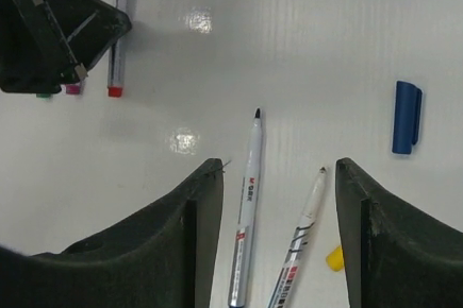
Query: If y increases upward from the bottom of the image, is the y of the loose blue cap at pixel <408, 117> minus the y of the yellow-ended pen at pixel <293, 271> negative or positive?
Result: Positive.
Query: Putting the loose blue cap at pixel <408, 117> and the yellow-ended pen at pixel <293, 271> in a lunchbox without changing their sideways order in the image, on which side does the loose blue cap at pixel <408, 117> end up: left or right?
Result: Right.
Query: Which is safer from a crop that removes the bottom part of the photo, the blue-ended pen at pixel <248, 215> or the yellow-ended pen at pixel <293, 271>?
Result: The blue-ended pen.
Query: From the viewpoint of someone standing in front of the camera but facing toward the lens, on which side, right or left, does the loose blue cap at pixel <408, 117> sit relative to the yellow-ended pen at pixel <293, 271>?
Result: Left.
